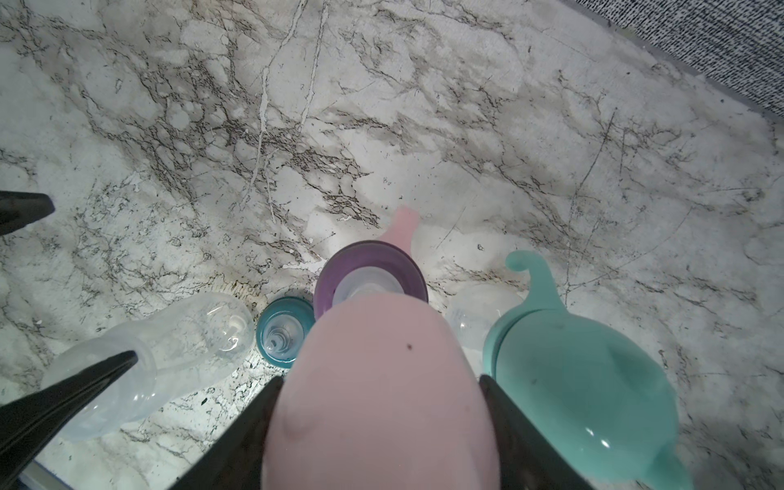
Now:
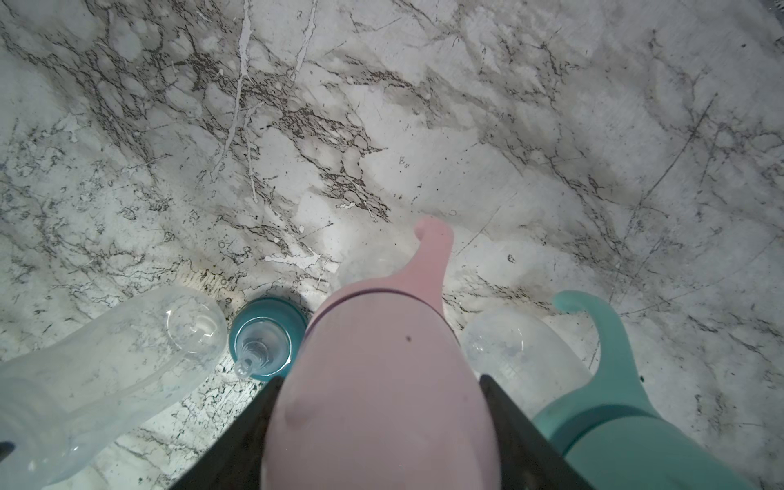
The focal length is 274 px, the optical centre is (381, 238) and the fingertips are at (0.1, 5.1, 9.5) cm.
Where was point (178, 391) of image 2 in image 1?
[212, 389]
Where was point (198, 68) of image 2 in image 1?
[230, 130]
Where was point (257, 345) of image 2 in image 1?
[280, 330]
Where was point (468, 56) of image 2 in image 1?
[426, 101]
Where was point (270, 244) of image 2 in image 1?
[286, 255]
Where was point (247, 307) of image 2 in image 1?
[270, 306]
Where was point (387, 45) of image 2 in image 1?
[366, 100]
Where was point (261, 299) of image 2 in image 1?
[281, 299]
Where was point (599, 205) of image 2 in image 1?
[544, 198]
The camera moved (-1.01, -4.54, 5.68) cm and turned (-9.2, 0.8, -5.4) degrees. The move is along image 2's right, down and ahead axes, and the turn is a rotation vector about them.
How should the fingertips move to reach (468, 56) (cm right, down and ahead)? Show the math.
In image 1: (426, 101)
Lens distortion: small, but non-square pixels can throw off triangulation
Estimated depth ≈ 22.8 cm
Right of the camera ≈ 7.2 cm
Down from the camera ≈ -14.1 cm
Offset = (right, down, depth) - fingertips = (7.2, -14.1, 22.8) - (0.1, 5.1, 9.5) = (7.1, -19.2, 13.3) cm
Between the fingers? no
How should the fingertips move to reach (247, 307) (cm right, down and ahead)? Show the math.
In image 1: (270, 306)
Lens distortion: small
Without the rotation = (270, 306) rotated by (9.2, -0.8, 5.4) degrees = (264, 250)
Shift in y = 250 - 307 = -57 px
Pixels from centre = 250 - 238 = 12 px
Depth = (focal length * move down - pixels from centre * move ahead) / shift = (274 * (-4.54) - 12 * 5.68) / (-57) = (-1243.96 - 68.16) / (-57) = -1312.12 / (-57) = 23.0 cm
Right of the camera ≈ -11.3 cm
Down from the camera ≈ 5.5 cm
Offset = (right, down, depth) - fingertips = (-11.3, 5.5, 23.0) - (0.1, 5.1, 9.5) = (-11.4, 0.4, 13.5) cm
Between the fingers? no
